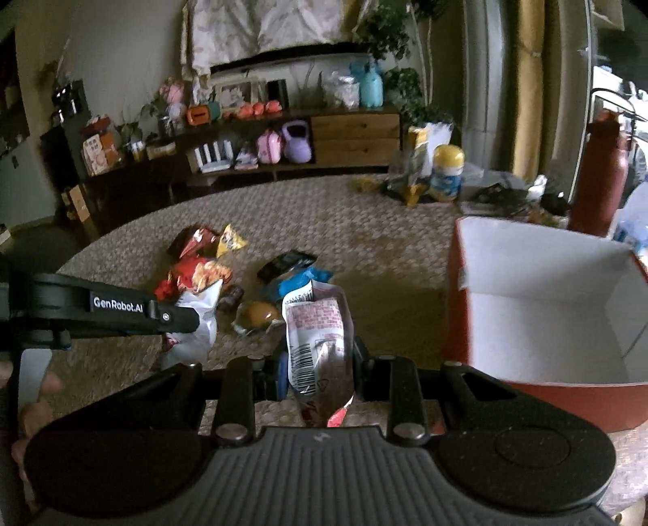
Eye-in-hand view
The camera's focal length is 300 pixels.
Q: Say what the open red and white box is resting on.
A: The round table.
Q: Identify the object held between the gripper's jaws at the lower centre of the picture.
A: It is a small silvery wrapped packet with a barcode on it.
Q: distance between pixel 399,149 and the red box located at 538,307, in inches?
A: Roughly 58.4 inches.
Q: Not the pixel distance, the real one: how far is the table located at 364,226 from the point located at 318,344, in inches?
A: Roughly 16.5 inches.
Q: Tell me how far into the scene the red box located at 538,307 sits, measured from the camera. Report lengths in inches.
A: Roughly 12.7 inches.
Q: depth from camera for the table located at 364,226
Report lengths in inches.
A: Roughly 20.4 inches.
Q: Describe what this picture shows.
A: A black gripper holds a small wrapped packet over a round table with other wrapped snacks and an open red and white box, with a cluttered shelf and plants in the background.
